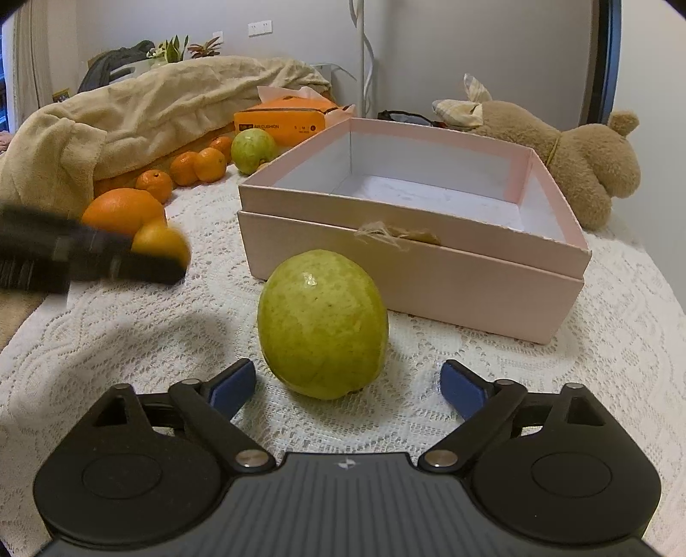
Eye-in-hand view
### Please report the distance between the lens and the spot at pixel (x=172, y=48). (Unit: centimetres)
139 cm

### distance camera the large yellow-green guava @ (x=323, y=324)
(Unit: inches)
4 in

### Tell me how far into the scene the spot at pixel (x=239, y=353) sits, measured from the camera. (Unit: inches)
6 in

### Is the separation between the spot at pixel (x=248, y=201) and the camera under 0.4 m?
Yes

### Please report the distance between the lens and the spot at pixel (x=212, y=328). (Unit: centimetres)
18 cm

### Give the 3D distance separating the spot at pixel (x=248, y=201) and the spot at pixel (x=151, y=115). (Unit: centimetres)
31 cm

